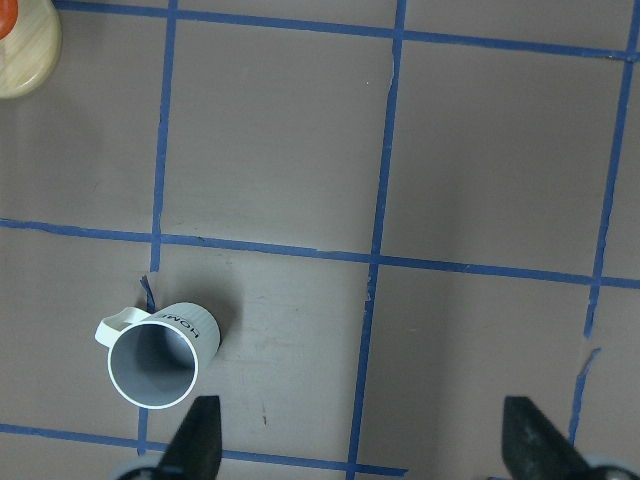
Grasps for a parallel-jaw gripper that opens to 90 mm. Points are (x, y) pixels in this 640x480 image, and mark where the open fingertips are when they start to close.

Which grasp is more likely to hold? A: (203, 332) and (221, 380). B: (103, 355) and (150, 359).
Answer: B

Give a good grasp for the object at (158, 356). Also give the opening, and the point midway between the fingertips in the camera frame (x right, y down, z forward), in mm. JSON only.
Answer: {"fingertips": [[155, 294], [163, 337]], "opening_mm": 43, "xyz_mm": [-157, 71, 445]}

